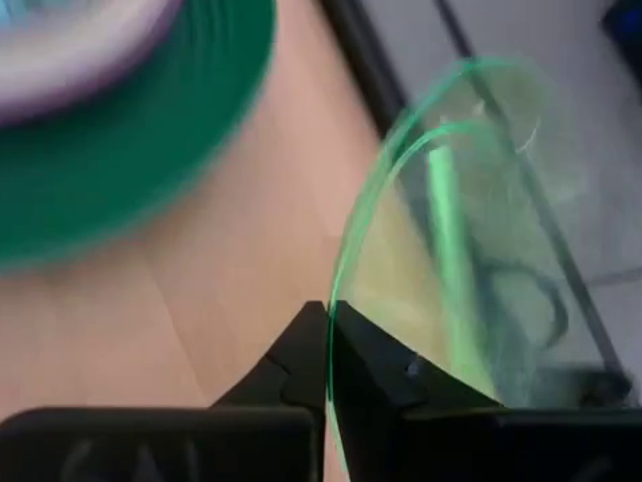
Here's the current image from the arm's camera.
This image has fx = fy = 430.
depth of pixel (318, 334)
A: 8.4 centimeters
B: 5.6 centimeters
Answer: A
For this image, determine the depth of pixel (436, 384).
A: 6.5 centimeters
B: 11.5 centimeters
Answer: A
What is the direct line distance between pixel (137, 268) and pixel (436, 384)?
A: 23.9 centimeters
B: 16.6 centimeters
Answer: B
